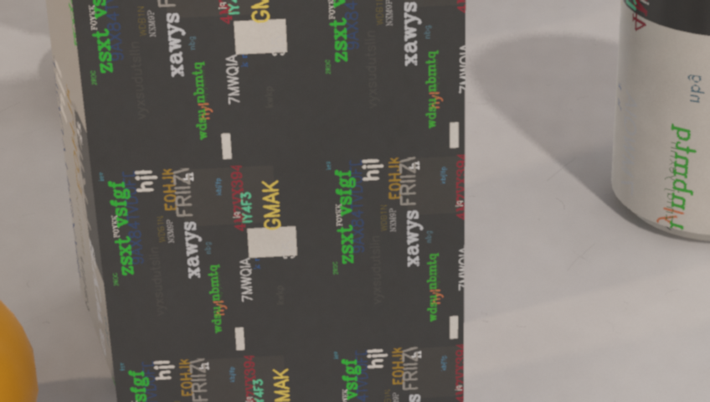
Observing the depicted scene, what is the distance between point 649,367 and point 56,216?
0.239m

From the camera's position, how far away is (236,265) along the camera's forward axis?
1.440ft

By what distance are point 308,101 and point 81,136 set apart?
121mm

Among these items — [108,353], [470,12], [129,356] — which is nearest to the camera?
[129,356]

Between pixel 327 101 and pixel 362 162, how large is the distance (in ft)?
0.063

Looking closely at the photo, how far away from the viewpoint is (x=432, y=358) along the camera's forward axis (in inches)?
17.95

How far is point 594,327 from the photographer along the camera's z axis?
56.9cm

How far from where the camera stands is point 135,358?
1.478ft

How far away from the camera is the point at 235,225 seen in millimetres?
433

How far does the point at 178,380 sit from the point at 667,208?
0.231 m

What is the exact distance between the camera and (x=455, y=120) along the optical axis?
423 mm

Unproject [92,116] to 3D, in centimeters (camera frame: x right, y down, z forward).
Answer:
(-6.5, -2.1, 41.6)

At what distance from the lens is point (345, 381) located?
45.8 centimetres

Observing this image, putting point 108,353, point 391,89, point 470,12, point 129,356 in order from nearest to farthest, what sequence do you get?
point 391,89 → point 129,356 → point 108,353 → point 470,12

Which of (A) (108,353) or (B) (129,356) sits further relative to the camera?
(A) (108,353)

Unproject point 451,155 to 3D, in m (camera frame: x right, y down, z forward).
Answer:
(0.025, -0.012, 0.427)

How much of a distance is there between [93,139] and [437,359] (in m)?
0.112

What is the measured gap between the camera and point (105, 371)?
553 mm

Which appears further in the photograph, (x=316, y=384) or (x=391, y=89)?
(x=316, y=384)

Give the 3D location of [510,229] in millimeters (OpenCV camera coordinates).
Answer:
(58, 11, 630)

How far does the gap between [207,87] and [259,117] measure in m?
0.015

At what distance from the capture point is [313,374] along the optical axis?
45.6cm
